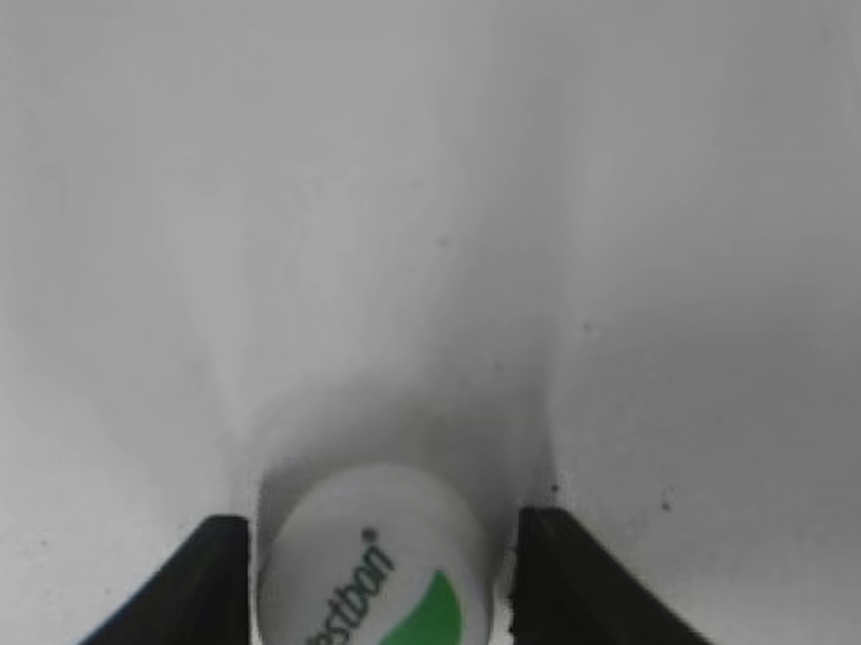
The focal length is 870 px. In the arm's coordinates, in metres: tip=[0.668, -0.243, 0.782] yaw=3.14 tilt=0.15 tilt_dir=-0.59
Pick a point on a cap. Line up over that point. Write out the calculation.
Cap: pixel (373, 612)
Spot straight below the gripper: (385, 578)
Error right in the picture ≈ 0.000 m
Error up in the picture ≈ 0.004 m
Picture right, in the arm's axes = (cos(yaw), sin(yaw)) = (cos(3.14), sin(3.14)) = (-1.000, 0.002)
Picture up, in the arm's axes = (-sin(yaw), cos(yaw)) = (-0.002, -1.000)
Move = error right × picture right + error up × picture up = 0.000 × (-1.000, 0.002) + 0.004 × (-0.002, -1.000) = (0.000, -0.004) m
New position = tip + move = (0.668, -0.243) + (0.000, -0.004) = (0.668, -0.247) m
Distance to move = √(0.000² + (-0.004)²) = 0.004 m
Lined up before the move (within 0.02 m)? 0.004 < 0.02, so yes
